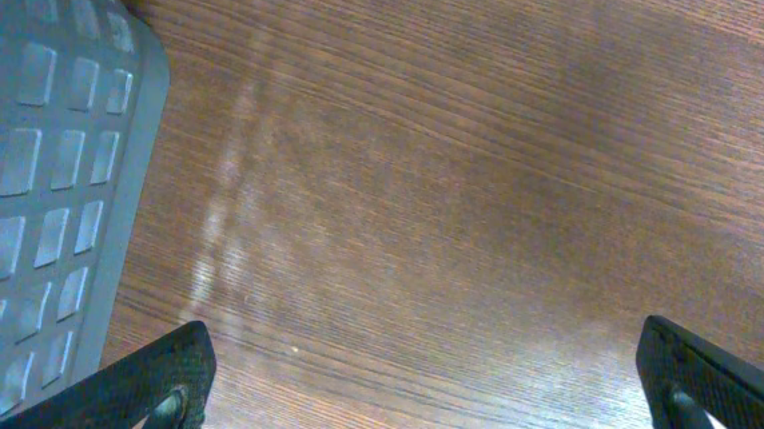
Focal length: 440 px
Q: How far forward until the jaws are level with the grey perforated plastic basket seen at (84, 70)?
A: Estimated 11.7 centimetres.
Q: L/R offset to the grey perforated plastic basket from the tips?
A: Just about 14.7 centimetres to the left.
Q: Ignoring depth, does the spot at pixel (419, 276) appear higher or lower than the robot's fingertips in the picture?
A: The spot at pixel (419, 276) is higher in the picture.
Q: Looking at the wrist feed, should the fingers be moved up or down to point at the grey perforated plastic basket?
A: It has to go up to point at the grey perforated plastic basket.
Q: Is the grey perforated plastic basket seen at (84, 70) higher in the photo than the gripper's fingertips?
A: Yes.
